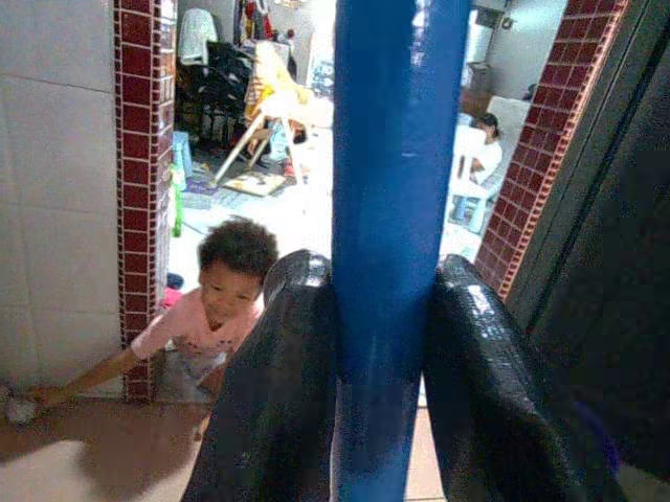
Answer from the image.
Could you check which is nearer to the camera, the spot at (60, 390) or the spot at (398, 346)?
spot at (398, 346)
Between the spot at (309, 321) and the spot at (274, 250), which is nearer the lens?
spot at (309, 321)
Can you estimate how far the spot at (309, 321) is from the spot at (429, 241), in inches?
1.0
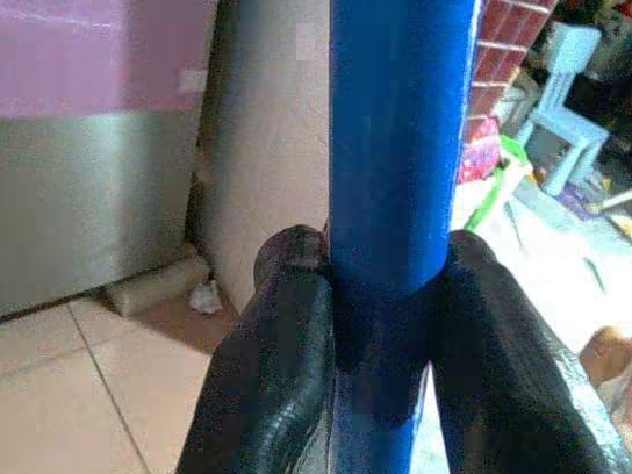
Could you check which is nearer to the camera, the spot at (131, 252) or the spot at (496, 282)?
spot at (496, 282)
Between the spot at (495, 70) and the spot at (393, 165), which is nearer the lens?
spot at (393, 165)
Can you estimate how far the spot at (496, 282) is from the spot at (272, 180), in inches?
28.3
